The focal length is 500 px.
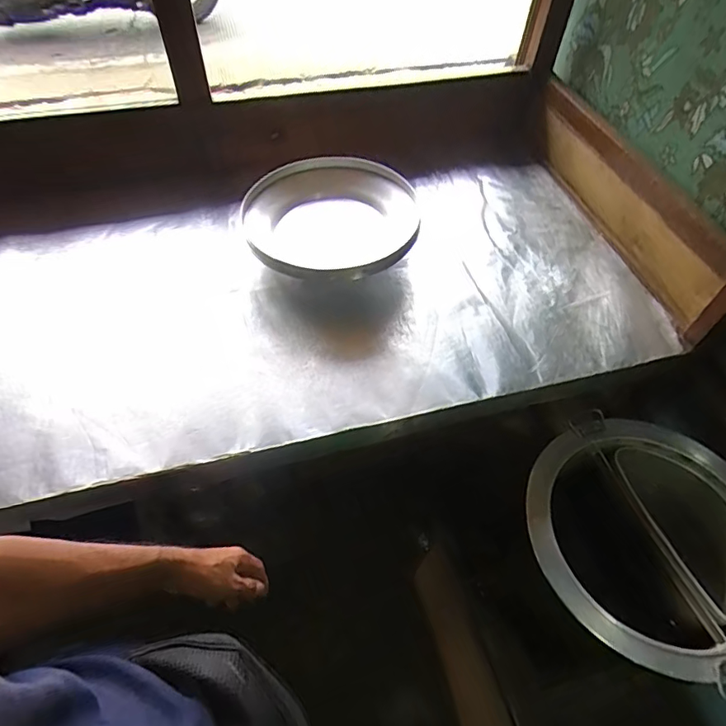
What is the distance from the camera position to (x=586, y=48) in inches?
44.61

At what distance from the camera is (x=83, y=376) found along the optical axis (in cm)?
113.6

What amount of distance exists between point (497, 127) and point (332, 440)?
1065 mm

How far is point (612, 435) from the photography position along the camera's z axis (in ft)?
3.056

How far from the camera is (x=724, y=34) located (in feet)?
2.633

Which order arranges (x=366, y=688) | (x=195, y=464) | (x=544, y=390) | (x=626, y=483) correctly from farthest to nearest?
(x=366, y=688) > (x=626, y=483) > (x=544, y=390) > (x=195, y=464)

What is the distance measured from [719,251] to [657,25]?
1.504 ft

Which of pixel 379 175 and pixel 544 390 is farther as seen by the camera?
pixel 379 175

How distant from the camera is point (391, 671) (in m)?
1.168

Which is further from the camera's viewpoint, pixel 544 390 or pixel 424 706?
pixel 424 706

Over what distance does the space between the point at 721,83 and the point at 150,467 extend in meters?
1.096

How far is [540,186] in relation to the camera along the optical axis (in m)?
1.192

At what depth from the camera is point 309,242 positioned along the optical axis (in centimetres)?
98.8

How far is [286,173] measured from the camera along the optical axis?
105.4 cm

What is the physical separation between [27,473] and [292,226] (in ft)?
2.072

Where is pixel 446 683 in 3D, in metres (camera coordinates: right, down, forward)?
(0.191, 0.734, 1.136)

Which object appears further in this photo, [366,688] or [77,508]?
[366,688]

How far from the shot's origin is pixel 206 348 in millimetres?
973

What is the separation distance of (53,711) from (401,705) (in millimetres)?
1077

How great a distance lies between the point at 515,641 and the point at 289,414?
75.8cm

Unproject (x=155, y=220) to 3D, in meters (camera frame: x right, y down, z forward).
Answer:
(-0.470, -0.322, 1.122)

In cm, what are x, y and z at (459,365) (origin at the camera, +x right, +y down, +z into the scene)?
(16.4, 0.5, 83.9)

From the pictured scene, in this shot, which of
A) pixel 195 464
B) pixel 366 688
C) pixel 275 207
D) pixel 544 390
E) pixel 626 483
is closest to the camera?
pixel 195 464
